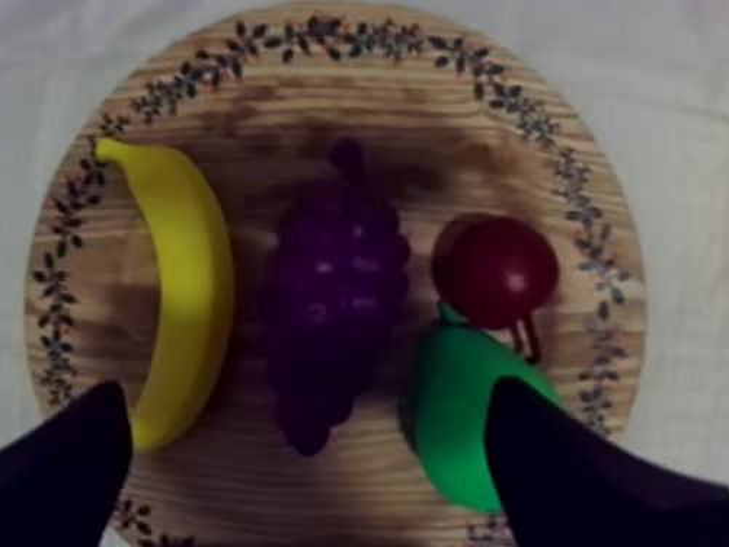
Q: Measure the width of the grapes from the image. Give it in centimeters.
A: Around 5.2 cm across.
Q: wondering how long the grapes is
Give it in centimeters.
A: About 13.4 cm.
Q: I'd like the distance from the camera to the banana. Give it in centimeters.
A: The depth is 22.6 cm.
Q: From the camera, how far is the grapes? Give it in centimeters.
A: 20.4 cm from the camera.
